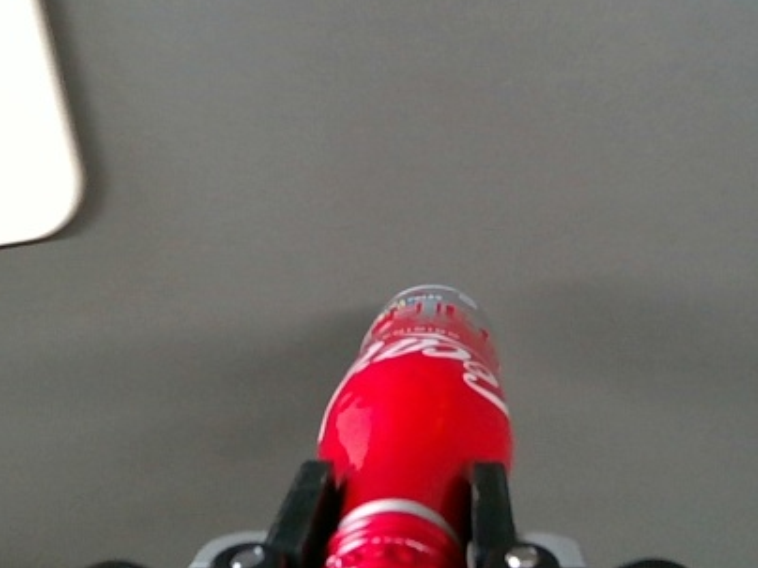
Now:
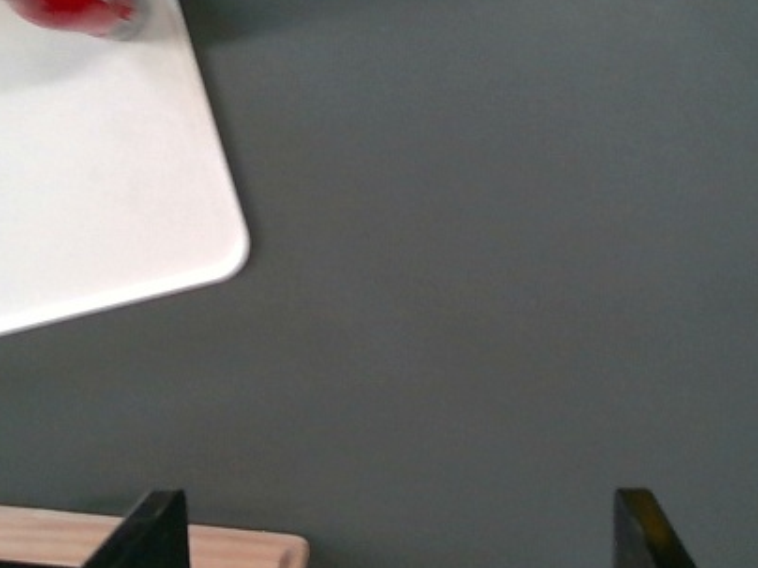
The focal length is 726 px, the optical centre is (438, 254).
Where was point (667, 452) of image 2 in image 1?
[701, 561]
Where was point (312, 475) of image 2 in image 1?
[169, 540]
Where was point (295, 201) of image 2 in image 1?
[165, 128]
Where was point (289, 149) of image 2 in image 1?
[160, 46]
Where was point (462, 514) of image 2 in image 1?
out of view
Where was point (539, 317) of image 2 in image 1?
[523, 340]
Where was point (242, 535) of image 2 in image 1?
out of view
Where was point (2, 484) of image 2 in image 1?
out of view
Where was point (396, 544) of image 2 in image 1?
out of view
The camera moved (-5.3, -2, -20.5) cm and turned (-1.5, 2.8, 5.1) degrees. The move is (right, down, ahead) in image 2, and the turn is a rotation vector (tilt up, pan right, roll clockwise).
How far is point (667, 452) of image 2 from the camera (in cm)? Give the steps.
Match in image 1: (701, 561)
Lens distortion: small
Corrected for the turn = (701, 561) rotated by (1.5, -2.8, -5.1) degrees = (684, 512)
Disparity in y = 512 − 452 = 60 px
Pixels from centre = 512 − 254 = 258 px
Depth = (focal length × move down − pixels from centre × move ahead) ÷ disparity = (726 × (-2) − 258 × (-20.5)) ÷ 60 = (-1452 − (-5289)) ÷ 60 = 3837 ÷ 60 = 64.0 cm
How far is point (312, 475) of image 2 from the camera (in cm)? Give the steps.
Match in image 1: (169, 540)
Lens distortion: small
Corrected for the turn = (169, 540) rotated by (1.5, -2.8, -5.1) degrees = (157, 548)
Disparity in x = 157 − 312 = -155 px
Pixels from centre = 157 − 438 = -281 px
Depth = (focal length × move right − pixels from centre × move ahead) ÷ disparity = (726 × (-5.3) − (-281) × (-20.5)) ÷ (-155) = (-3847.8 − 5760.5) ÷ (-155) = -9608.3 ÷ (-155) = 62.0 cm
